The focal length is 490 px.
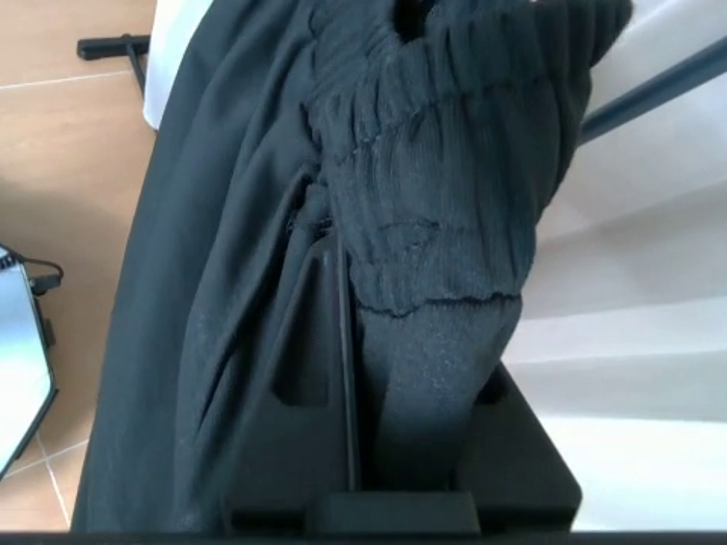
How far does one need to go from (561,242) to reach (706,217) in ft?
0.700

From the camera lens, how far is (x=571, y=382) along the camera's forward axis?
0.894 meters

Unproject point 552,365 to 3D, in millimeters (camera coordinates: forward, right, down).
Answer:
(917, 344, 171)

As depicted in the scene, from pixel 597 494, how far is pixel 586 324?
39.6 centimetres

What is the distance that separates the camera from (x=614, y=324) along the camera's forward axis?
0.762 metres

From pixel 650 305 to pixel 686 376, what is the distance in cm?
11.1

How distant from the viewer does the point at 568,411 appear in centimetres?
93.7

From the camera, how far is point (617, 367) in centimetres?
79.4

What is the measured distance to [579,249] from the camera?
0.751 meters

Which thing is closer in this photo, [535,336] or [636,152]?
[636,152]

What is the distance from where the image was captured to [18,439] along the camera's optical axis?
2.525 feet

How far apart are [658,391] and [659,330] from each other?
0.110 meters

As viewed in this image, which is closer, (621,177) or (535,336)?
(621,177)

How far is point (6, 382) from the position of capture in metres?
0.776

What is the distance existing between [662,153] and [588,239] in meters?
0.170

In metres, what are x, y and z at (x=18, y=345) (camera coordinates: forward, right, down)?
(0.795, -0.596, 0.127)

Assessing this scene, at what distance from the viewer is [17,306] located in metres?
0.806

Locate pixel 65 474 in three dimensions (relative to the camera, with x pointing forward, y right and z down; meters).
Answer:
(1.077, -0.692, 0.471)

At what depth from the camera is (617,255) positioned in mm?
703

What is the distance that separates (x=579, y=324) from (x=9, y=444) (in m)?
0.959
